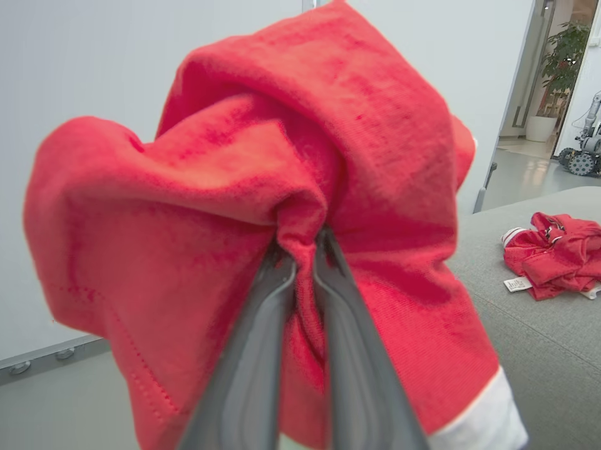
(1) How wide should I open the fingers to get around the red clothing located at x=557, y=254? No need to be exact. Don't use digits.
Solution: twelve centimetres
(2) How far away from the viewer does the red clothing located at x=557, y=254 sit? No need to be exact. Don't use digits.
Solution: forty-three centimetres
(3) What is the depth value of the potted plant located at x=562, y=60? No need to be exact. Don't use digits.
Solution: three hundred seventy-one centimetres
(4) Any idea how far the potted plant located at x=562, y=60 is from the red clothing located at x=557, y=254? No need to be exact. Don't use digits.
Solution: four hundred eighty-six centimetres
